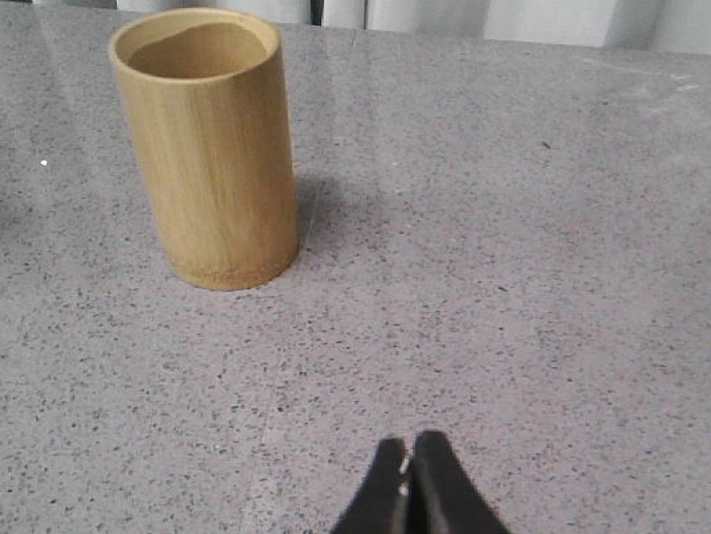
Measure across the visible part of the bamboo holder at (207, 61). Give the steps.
True size ≈ 7.5 cm
Opposite edges: (137, 156), (289, 141)
Size in pixels = √((289 − 137)² + (156 − 141)²) = 153 px
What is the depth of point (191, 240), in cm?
35.5
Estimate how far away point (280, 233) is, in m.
0.377
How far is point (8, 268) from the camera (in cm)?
38.4
